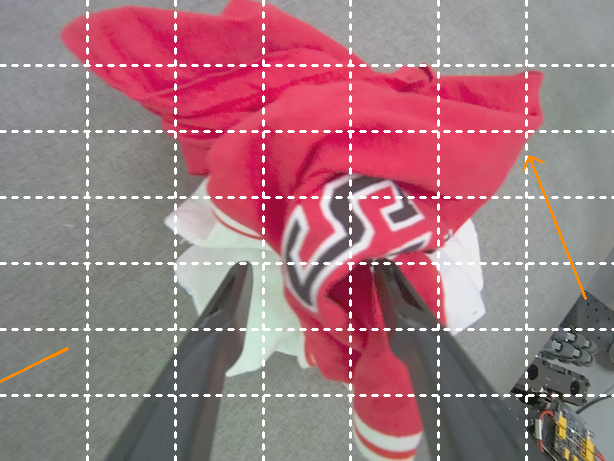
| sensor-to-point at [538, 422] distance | 0.479 metres |
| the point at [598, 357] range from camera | 0.666 metres |
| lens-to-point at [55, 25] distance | 0.183 metres |
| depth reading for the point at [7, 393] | 0.154 metres |
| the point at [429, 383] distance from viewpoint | 0.068 metres |
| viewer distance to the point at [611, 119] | 0.314 metres |
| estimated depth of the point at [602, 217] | 0.304 metres |
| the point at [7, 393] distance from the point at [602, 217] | 0.486 metres |
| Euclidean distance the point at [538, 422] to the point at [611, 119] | 0.459 metres |
